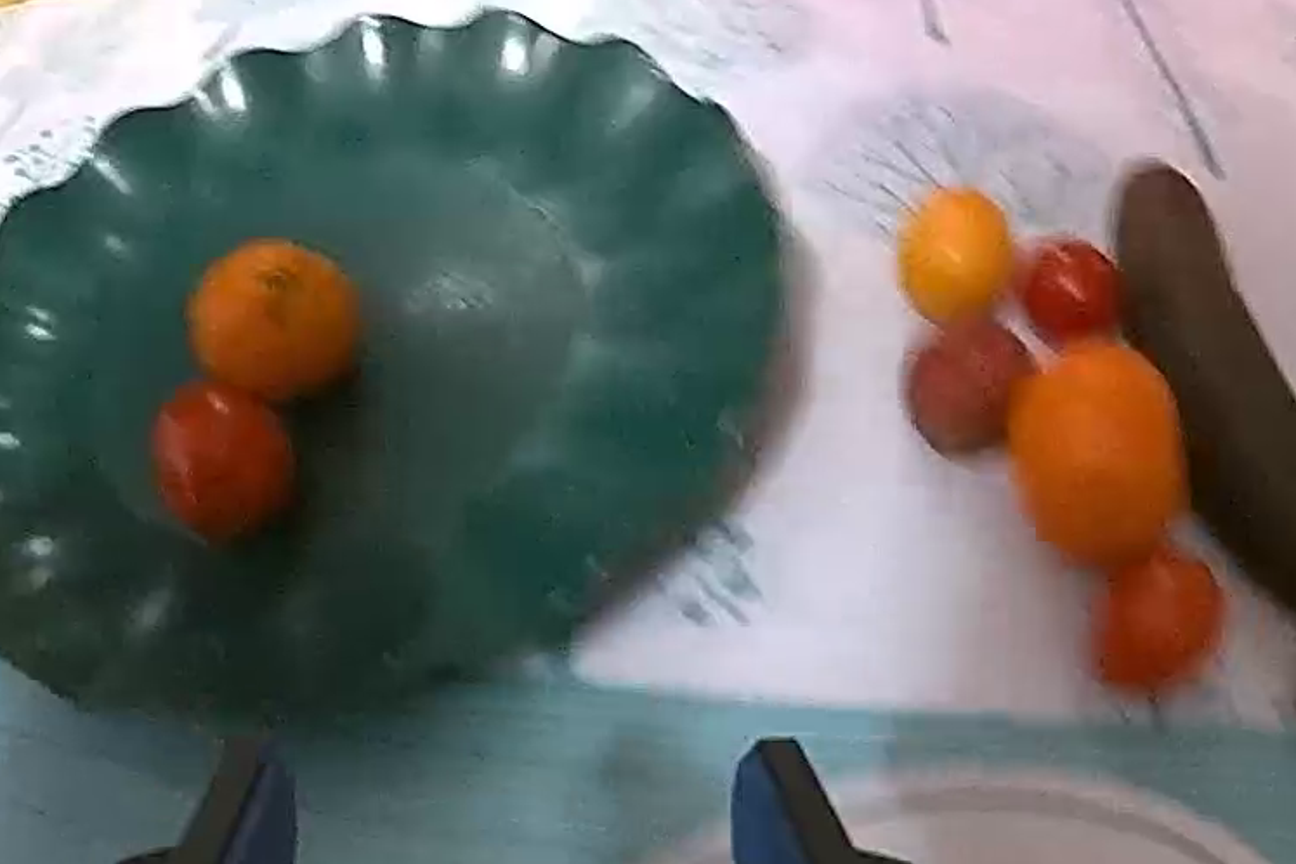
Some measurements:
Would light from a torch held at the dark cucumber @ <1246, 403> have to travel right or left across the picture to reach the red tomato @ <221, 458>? left
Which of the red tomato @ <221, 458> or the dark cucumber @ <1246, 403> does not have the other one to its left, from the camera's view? the red tomato
